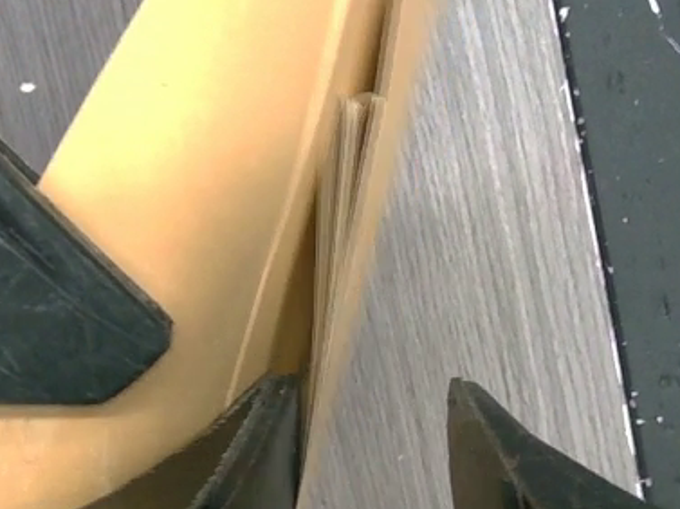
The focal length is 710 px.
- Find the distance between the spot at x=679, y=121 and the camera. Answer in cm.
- Estimated at 23.6 cm.
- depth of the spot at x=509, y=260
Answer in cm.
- It's roughly 24.6 cm from the lens.
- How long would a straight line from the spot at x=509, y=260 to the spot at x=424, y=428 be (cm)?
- Approximately 6.7 cm.
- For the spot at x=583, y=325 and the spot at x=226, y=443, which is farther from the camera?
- The spot at x=583, y=325 is more distant.
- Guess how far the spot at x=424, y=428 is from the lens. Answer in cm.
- Estimated at 25.2 cm.
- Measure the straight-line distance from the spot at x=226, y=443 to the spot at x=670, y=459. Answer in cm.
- Best guess: 19.5 cm.
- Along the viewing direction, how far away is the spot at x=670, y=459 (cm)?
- It's roughly 23.8 cm from the lens.
